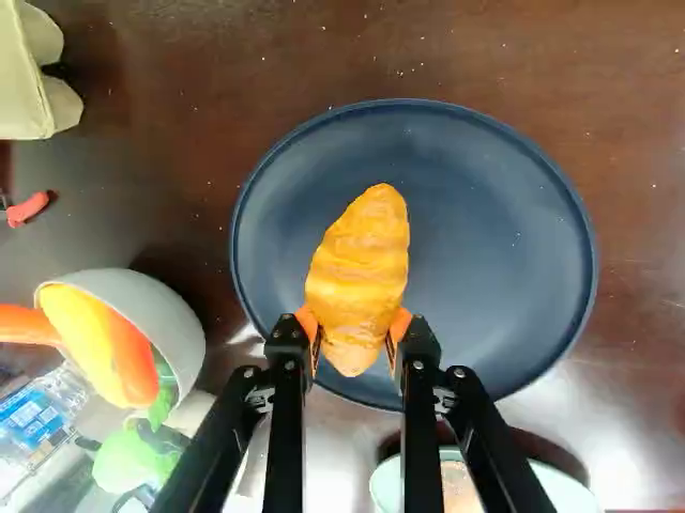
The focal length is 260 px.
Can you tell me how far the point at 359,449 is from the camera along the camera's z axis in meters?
0.315

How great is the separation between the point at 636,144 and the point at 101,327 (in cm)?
37.4

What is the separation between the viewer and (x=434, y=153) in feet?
0.465

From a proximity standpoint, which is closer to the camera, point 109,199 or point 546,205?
point 546,205

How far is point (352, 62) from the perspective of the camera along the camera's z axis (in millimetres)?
141

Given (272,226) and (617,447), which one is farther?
(617,447)

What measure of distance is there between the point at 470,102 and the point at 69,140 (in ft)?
1.042

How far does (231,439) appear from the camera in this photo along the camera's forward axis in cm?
10.0

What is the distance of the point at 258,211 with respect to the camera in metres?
0.183

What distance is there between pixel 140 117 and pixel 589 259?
313mm

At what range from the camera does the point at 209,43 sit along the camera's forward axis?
0.154 m

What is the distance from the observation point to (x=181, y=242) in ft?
0.765

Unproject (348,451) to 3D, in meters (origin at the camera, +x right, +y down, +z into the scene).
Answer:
(-0.005, 0.236, 0.323)

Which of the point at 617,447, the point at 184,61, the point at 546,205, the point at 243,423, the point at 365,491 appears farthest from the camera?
the point at 365,491

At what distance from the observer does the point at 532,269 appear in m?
0.161

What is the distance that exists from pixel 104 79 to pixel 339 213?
200 millimetres

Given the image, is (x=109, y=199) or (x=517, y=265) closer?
(x=517, y=265)

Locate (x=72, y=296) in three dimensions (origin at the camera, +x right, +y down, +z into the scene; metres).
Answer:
(-0.229, 0.025, 0.203)

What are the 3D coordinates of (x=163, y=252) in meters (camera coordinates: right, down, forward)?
(-0.182, -0.013, 0.245)

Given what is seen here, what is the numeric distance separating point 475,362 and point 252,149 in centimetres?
23.4

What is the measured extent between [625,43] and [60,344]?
18.22 inches

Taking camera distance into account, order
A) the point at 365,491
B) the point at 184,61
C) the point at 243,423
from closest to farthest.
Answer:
the point at 243,423, the point at 184,61, the point at 365,491

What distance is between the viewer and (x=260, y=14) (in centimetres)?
14.1
